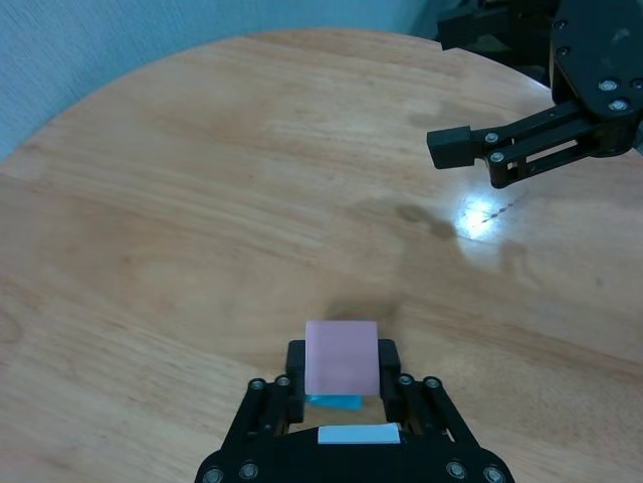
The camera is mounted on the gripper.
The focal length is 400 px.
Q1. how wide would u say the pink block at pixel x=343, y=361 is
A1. 3.0 cm

